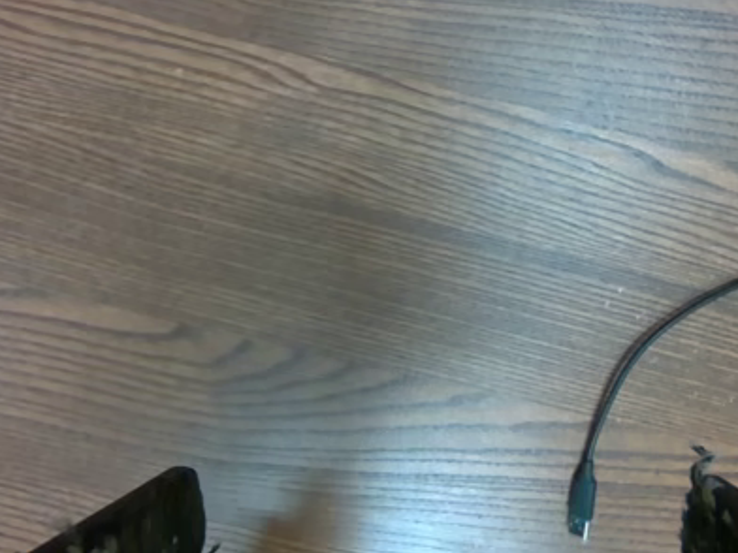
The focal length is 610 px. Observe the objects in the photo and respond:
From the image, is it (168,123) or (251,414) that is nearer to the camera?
(168,123)

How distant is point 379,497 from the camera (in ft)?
1.242

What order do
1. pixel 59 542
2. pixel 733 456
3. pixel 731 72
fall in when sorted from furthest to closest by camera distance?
pixel 733 456 → pixel 731 72 → pixel 59 542

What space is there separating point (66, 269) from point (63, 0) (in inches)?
5.76

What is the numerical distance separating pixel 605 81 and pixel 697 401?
0.197 m

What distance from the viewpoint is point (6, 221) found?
37.6 cm

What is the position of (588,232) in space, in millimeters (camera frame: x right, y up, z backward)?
(126, 25, -337)

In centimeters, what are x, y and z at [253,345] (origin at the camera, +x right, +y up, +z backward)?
(-6.6, -4.1, -37.1)

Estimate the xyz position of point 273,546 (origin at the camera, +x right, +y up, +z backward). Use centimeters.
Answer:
(-5.9, -17.1, -39.2)

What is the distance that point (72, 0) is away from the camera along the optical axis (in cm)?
35.1

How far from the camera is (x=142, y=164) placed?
361 mm

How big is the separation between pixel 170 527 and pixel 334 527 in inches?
12.62

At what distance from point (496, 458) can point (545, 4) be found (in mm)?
262

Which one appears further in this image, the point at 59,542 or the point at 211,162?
the point at 211,162

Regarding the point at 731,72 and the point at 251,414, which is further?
the point at 251,414

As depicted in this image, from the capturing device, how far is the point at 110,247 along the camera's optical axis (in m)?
0.371

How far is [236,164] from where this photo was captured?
35.4 cm

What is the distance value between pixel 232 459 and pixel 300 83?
0.743 ft

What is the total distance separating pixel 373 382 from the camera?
1.203 feet

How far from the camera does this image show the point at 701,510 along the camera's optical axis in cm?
8.4

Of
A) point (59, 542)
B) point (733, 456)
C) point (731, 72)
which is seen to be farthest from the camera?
point (733, 456)

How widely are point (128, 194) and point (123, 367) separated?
0.103 metres

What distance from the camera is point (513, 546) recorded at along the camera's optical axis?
1.228 feet
